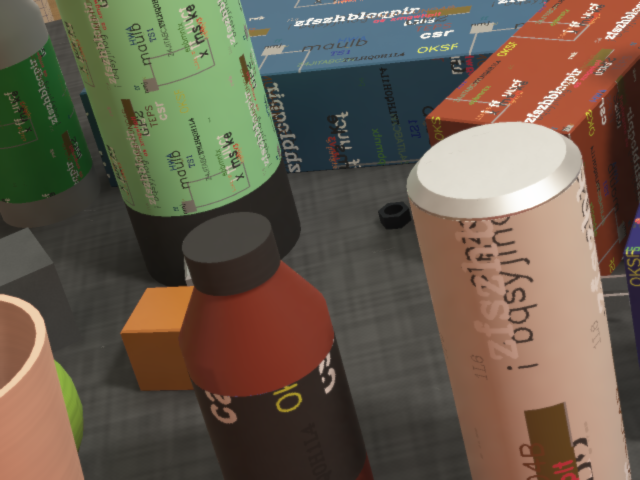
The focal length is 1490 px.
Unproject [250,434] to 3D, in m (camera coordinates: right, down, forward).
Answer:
(-0.023, 0.065, 0.497)

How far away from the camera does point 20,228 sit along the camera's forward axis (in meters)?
0.772

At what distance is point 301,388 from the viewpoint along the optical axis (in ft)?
1.612

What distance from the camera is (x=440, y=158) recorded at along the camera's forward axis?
0.454 m

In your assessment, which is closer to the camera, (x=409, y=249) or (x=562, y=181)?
(x=562, y=181)

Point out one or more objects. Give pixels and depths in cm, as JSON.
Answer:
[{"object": "nut", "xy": [394, 215], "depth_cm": 68.4}]

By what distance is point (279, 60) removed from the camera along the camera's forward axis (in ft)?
2.418

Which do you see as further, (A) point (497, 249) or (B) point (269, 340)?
(B) point (269, 340)

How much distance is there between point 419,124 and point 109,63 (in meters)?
0.168

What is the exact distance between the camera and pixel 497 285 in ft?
1.442

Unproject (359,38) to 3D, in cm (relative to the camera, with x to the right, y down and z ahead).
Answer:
(1.9, -9.9, 73.8)

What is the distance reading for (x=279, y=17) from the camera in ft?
2.571

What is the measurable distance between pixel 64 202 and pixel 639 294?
0.363m

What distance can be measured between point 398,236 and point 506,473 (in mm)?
216

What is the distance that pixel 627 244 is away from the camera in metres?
0.487

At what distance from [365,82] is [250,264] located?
257 millimetres

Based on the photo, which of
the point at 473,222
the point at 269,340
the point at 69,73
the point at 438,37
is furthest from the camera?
the point at 69,73

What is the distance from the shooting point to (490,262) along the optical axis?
0.436 meters
